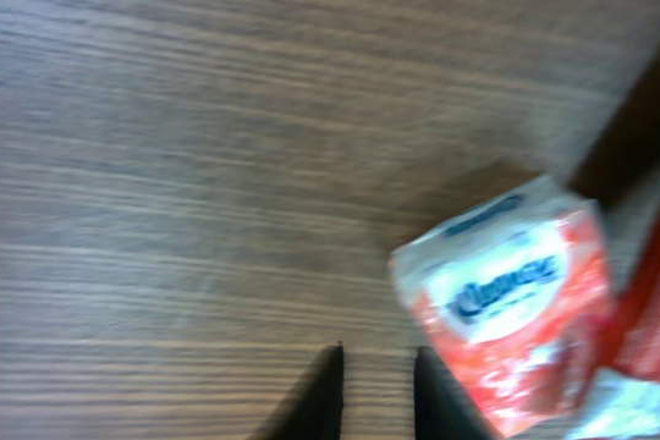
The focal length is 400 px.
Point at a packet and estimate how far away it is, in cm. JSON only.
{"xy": [500, 276], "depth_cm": 9.9}
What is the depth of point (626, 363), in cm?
10.7
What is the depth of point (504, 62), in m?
0.103
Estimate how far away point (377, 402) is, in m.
0.153
